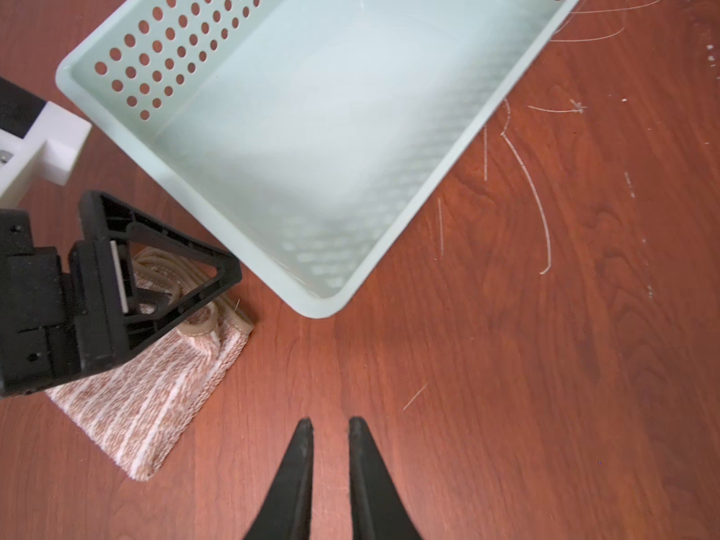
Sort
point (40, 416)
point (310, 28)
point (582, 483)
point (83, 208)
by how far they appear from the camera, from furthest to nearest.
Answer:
point (310, 28) → point (40, 416) → point (582, 483) → point (83, 208)

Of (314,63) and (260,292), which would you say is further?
(314,63)

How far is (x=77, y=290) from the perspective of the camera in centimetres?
11.7

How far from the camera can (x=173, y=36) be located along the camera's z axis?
25.3 centimetres

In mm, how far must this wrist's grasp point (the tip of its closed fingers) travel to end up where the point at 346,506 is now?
146

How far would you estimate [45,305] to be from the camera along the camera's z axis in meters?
0.115

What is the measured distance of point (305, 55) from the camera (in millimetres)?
299

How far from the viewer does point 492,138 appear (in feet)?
0.881

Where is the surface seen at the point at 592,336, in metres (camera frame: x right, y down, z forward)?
(0.163, 0.044, 0.225)

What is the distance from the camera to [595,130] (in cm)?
26.6

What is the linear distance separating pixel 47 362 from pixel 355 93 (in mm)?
283

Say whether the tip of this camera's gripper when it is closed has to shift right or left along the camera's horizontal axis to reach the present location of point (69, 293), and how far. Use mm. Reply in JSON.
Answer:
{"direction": "left", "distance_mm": 119}

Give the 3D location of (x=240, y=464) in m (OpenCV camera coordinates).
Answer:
(-0.086, 0.130, 0.212)

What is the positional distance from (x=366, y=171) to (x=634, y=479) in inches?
10.56

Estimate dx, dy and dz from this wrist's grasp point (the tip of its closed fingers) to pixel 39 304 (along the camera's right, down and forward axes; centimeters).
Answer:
(-12.3, -3.7, 1.8)

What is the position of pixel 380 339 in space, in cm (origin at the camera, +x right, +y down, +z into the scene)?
(1.4, 4.8, 23.0)

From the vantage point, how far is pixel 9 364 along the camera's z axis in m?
0.102

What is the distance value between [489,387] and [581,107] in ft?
0.771

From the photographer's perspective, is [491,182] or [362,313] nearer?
[362,313]

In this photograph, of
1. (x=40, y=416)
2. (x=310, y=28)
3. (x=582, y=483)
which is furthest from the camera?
(x=310, y=28)

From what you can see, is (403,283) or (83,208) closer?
(83,208)

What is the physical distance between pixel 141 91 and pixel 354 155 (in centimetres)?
19.7

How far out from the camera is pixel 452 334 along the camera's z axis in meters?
0.229

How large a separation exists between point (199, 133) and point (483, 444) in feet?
1.115

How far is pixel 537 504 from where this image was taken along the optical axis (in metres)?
0.201

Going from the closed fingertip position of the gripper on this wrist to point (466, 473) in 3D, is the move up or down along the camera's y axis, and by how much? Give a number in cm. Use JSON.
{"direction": "down", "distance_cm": 7.5}

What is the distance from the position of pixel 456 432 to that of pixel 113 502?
25.0cm
